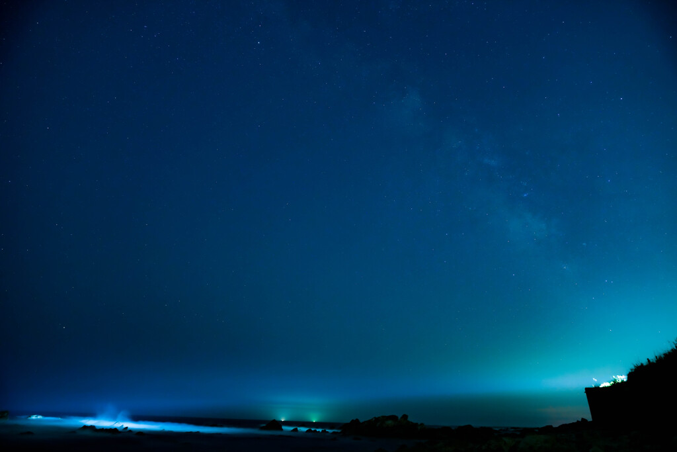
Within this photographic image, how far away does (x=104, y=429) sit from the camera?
4866 centimetres

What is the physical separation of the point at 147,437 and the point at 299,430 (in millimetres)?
35169

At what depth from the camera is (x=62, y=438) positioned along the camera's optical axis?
3544 cm

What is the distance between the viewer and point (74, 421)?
6769 centimetres

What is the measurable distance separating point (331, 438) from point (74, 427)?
126 ft

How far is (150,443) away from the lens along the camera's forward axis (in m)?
34.9

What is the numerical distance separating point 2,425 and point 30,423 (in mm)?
8682

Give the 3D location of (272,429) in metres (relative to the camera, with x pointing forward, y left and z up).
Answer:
(66.25, 12.49, -38.28)

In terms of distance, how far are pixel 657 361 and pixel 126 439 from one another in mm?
47778

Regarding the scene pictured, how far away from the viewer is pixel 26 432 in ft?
122

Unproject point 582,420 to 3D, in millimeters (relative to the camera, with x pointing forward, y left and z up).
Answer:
(32281, -22316, -17804)

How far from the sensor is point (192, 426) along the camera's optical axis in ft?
261

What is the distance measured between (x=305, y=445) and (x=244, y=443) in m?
7.00

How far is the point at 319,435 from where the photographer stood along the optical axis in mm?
52562

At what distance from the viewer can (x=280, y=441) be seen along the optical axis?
43.2 metres

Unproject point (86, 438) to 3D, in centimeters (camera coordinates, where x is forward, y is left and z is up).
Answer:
(3619, 2583, -2179)

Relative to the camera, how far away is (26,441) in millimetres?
30703

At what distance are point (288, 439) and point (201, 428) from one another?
3720 centimetres
